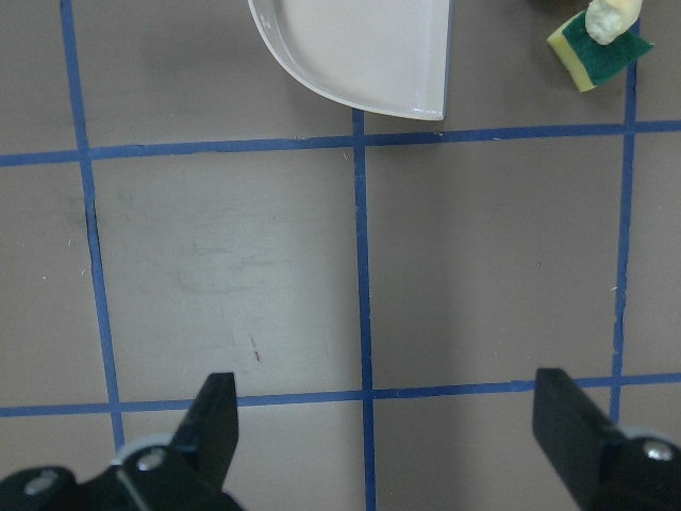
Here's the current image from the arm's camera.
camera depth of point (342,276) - 0.45 m
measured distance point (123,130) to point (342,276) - 0.23 m
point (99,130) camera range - 0.43 m
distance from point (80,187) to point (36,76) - 0.10 m
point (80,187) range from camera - 0.44 m
